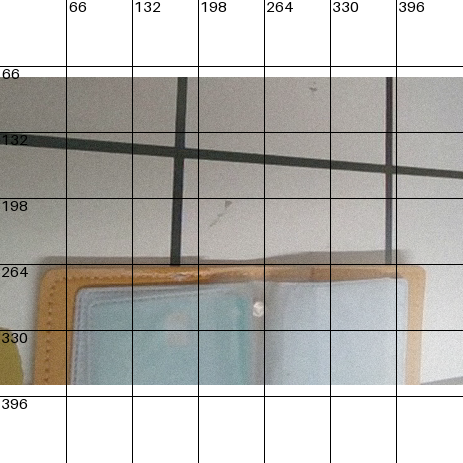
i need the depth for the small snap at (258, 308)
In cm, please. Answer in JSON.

{"estimate_cm": 18}

